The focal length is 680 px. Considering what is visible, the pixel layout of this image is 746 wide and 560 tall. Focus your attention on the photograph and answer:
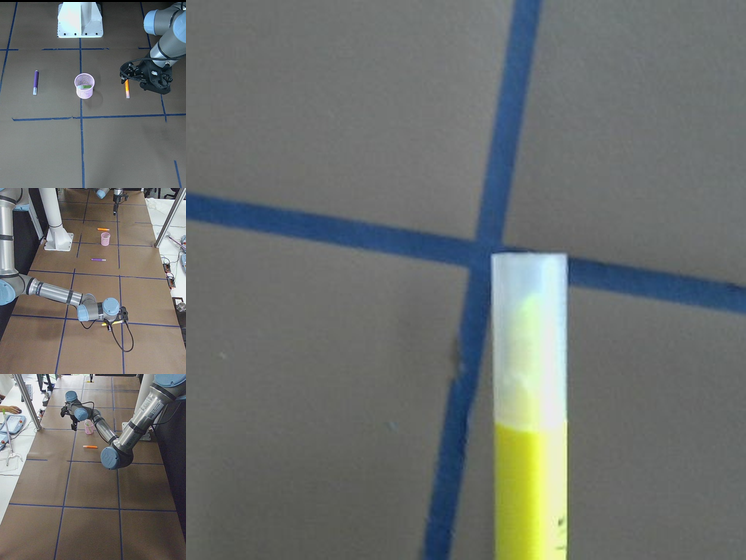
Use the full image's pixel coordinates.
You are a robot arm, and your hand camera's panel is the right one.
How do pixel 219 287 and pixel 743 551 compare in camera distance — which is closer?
pixel 743 551

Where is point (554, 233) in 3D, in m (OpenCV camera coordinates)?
(0.032, -0.017, 0.248)

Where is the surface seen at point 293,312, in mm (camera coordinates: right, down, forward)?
(-64, 12, 253)

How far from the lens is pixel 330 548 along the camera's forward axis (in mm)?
245

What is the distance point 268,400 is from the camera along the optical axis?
0.824ft

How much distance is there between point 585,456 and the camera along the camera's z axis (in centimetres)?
24.0

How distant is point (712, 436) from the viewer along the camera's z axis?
237 mm

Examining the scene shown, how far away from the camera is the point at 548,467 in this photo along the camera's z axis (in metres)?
0.150

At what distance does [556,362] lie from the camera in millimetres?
168

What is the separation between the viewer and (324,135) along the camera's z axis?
0.846 feet

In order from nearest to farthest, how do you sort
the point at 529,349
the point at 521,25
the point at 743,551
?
1. the point at 529,349
2. the point at 743,551
3. the point at 521,25

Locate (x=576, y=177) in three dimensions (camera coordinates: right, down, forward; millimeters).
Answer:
(40, -37, 249)

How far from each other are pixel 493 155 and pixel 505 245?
34 millimetres

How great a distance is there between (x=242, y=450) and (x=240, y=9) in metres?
0.168

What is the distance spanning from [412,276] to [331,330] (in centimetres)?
3.6

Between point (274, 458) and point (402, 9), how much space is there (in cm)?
17.5

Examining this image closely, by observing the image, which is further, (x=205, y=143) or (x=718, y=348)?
(x=205, y=143)

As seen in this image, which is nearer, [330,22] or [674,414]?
[674,414]

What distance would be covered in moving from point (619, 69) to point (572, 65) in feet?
0.056

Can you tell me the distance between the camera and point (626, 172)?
24.8 cm

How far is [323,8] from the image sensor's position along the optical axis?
262 mm

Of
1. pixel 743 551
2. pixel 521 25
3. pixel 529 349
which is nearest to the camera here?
pixel 529 349

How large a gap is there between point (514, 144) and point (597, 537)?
14.5 centimetres
